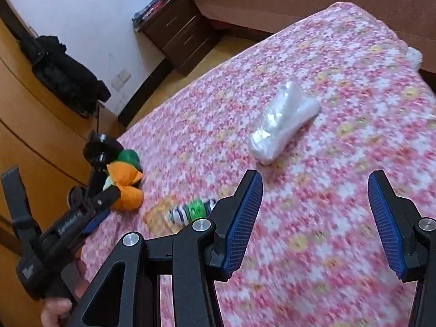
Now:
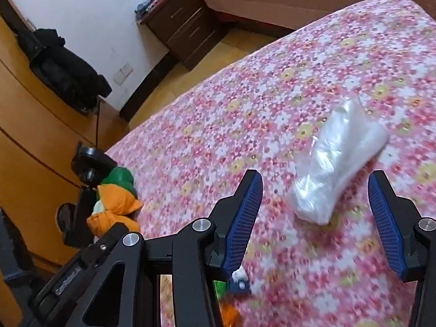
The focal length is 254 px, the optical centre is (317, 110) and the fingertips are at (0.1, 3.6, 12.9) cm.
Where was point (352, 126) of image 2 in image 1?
[290, 98]
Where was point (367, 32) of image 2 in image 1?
[319, 36]
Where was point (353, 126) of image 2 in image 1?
[291, 99]
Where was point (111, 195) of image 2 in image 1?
[118, 171]
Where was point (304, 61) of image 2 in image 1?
[272, 60]
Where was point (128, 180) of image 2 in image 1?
[135, 158]
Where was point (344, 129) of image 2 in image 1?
[284, 100]
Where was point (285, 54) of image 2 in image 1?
[259, 55]
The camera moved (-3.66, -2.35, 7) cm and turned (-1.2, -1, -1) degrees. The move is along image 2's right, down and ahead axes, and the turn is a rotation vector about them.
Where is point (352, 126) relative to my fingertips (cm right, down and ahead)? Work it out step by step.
In image 1: (290, 98)
Lens distortion: small
With the camera's turn undone = (290, 98) rotated by (1.2, 1, 1) degrees = (295, 92)
Shift in x = 295 − 352 = -57 px
Pixels from centre = 295 − 317 = -22 px
Depth = (focal length × move right − pixels from centre × move ahead) ÷ shift = (254 × (-3.66) − (-22) × 7) ÷ (-57) = (-929.64 − (-154)) ÷ (-57) = -775.64 ÷ (-57) = 13.6 cm
Right of the camera = (x − centre x) × depth ÷ focal length = (352 − 317) × 13.6 ÷ 254 = 1.9 cm
Down from the camera = (y − centre y) × depth ÷ focal length = (126 − 110) × 13.6 ÷ 254 = 0.9 cm
From the fingertips = (right, down, depth) − fingertips = (1.9, 0.9, 13.6) − (0.1, 3.6, 12.9) = (1.8, -2.7, 0.7) cm
Between the fingers? no
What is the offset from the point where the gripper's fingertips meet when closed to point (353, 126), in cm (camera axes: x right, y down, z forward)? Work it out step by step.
In image 1: (291, 99)
Lens distortion: small
With the camera's turn undone = (291, 99) rotated by (1.2, 1, 1) degrees = (296, 93)
Shift in x = 296 − 353 = -57 px
Pixels from centre = 296 − 317 = -21 px
Depth = (focal length × move right − pixels from centre × move ahead) ÷ shift = (254 × (-3.66) − (-21) × 7) ÷ (-57) = (-929.64 − (-147)) ÷ (-57) = -782.64 ÷ (-57) = 13.7 cm
Right of the camera = (x − centre x) × depth ÷ focal length = (353 − 317) × 13.7 ÷ 254 = 1.9 cm
Down from the camera = (y − centre y) × depth ÷ focal length = (126 − 110) × 13.7 ÷ 254 = 0.9 cm
From the fingertips = (right, down, depth) − fingertips = (1.9, 0.9, 13.7) − (0.1, 3.6, 12.9) = (1.8, -2.7, 0.8) cm
Between the fingers? no
